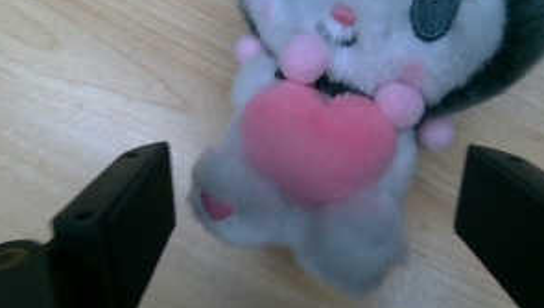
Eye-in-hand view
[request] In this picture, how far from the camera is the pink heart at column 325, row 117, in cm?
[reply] 7.8
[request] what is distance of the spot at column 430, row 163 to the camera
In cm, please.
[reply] 12.5
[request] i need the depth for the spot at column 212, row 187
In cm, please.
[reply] 8.5
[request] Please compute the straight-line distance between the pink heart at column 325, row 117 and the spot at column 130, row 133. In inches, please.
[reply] 3.2
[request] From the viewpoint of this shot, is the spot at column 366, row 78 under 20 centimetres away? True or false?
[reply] True
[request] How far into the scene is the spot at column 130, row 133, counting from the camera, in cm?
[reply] 13.4
